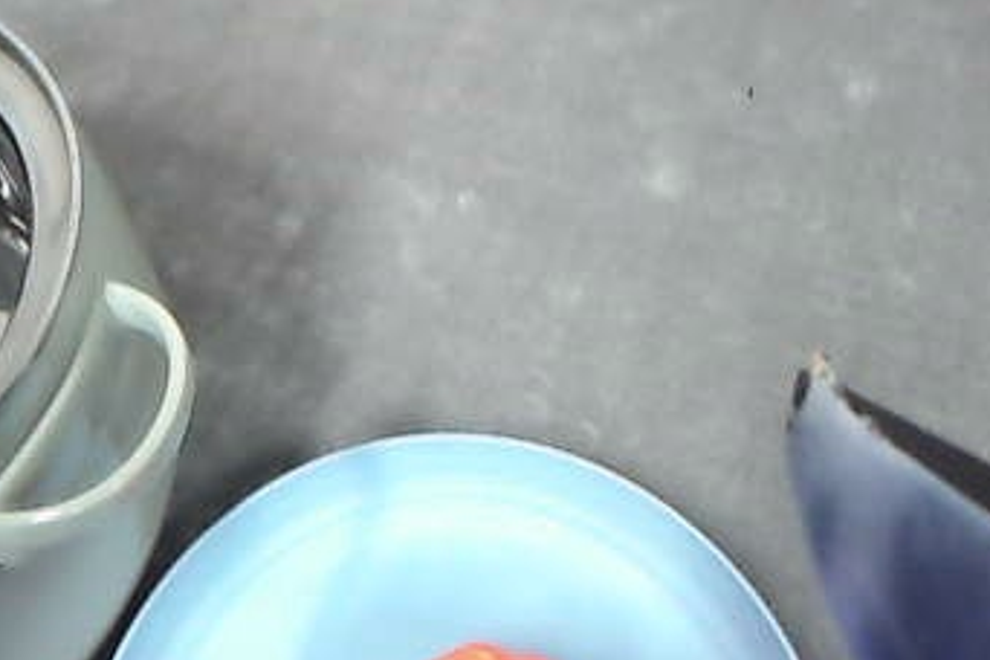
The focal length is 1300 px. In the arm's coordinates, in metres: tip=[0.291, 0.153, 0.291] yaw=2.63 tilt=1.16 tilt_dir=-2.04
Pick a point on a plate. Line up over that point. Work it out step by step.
Plate: pixel (403, 548)
Going straight down, the gripper lands: below the picture
Gap right in the picture ~ -0.003 m
Gap up in the picture ~ 0.123 m
Picture right, in the arm's axes = (cos(yaw), sin(yaw)) = (cos(2.63), sin(2.63)) = (-0.872, 0.490)
Picture up, in the arm's axes = (-sin(yaw), cos(yaw)) = (-0.490, -0.872)
Move = gap right * picture right + gap up * picture up = -0.003 * (-0.872, 0.490) + 0.123 * (-0.490, -0.872) = (-0.058, -0.109) m
Goal = tip + move = (0.291, 0.153) + (-0.058, -0.109) = (0.233, 0.044) m
Distance to move = sqrt((-0.058)**2 + (-0.109)**2) = 0.123 m
Lined up already (within 0.02 m)? 0.123 >= 0.02, so no
